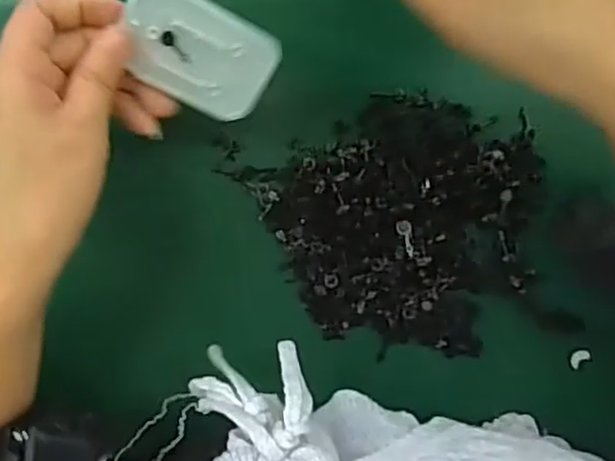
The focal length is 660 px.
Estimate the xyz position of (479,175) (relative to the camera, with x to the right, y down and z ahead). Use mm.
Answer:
(82, -29, 366)

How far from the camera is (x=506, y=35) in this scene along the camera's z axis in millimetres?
241

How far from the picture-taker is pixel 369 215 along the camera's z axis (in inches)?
13.88

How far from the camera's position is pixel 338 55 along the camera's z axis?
1.160 ft

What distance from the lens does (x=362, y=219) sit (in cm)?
35.1

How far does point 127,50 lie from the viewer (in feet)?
0.91

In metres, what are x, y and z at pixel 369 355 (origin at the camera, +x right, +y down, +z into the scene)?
(0.028, 0.065, 0.373)

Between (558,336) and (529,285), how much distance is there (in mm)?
33

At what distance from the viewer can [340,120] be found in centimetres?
35.6

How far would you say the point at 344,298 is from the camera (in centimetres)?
36.1

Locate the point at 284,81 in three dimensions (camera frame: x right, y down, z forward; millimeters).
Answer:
(-14, -79, 349)

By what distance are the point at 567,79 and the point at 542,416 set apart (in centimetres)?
20.9

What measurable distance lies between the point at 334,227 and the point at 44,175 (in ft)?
0.53

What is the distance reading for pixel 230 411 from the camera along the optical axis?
0.806ft

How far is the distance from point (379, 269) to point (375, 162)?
0.06 meters

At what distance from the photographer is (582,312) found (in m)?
0.39
